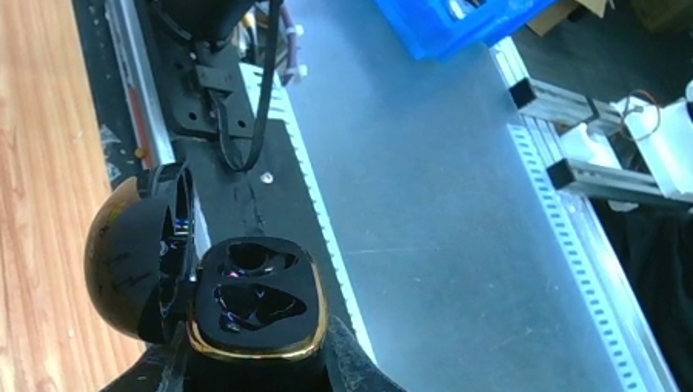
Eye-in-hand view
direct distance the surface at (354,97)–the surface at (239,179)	7.2 in
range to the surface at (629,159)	38.3 in
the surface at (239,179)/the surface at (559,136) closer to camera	The surface at (239,179)
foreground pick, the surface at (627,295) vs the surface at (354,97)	The surface at (354,97)
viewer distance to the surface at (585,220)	31.4 in
